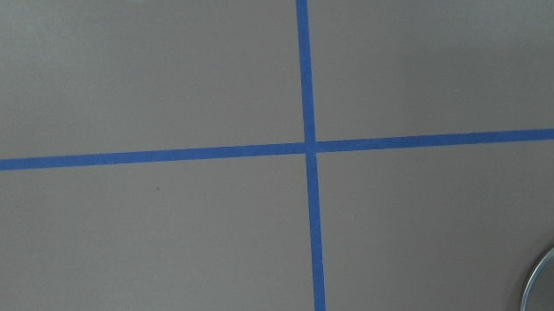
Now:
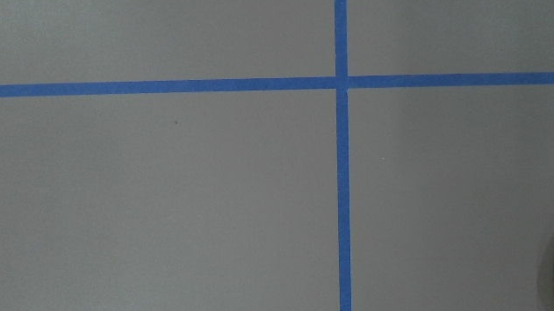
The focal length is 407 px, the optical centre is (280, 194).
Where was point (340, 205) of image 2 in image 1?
[313, 261]
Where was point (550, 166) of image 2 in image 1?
[510, 218]
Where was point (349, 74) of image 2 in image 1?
[317, 139]
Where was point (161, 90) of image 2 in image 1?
[143, 160]
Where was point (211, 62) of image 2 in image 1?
[188, 133]
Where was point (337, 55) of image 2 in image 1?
[305, 123]
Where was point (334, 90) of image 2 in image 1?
[303, 155]
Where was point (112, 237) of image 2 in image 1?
[100, 298]
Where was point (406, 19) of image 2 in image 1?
[368, 88]
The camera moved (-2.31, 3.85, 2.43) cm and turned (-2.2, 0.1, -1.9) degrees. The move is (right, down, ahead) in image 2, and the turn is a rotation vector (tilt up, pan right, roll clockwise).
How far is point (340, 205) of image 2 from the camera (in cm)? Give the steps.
Same point in image 1: (313, 261)
Lens distortion: small
Corrected for the turn = (313, 261) rotated by (2.2, -0.1, 1.9) degrees = (310, 246)
Shift in y = 246 - 205 = 41 px
Pixels from centre = 246 - 194 = 52 px
Depth = (focal length × move down - pixels from centre × move ahead) / shift = (407 × 3.85 - 52 × 2.43) / 41 = (1566.95 - 126.36) / 41 = 1440.59 / 41 = 35.1 cm
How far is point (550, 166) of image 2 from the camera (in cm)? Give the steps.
Same point in image 1: (510, 218)
Lens distortion: small
Corrected for the turn = (510, 218) rotated by (2.2, -0.1, 1.9) degrees = (508, 210)
Shift in y = 210 - 166 = 44 px
Pixels from centre = 210 - 194 = 16 px
Depth = (focal length × move down - pixels from centre × move ahead) / shift = (407 × 3.85 - 16 × 2.43) / 44 = (1566.95 - 38.88) / 44 = 1528.07 / 44 = 34.7 cm
